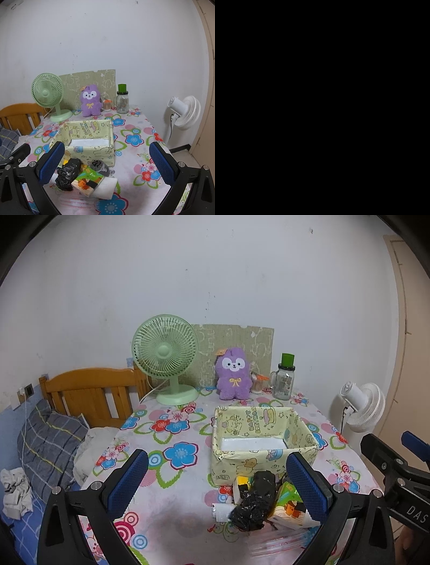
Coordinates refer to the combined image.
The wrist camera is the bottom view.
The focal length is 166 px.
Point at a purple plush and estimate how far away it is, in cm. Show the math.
Pixel: (233, 374)
Edge pixels: (217, 376), (251, 372)
Apparent size = sqrt((251 - 217)**2 + (376 - 372)**2) = 34 px
Real size ~ 13.8 cm
Depth = focal length * real size / apparent size = 166 * 13.8 / 34 = 67.4 cm
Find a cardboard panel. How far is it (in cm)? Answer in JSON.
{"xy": [241, 344], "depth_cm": 68.4}
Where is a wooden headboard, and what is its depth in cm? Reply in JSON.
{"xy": [88, 392], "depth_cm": 72.0}
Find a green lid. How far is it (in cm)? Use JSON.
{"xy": [287, 360], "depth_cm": 57.9}
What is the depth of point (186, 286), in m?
0.56
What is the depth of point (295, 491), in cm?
21.9
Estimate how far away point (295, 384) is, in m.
0.77
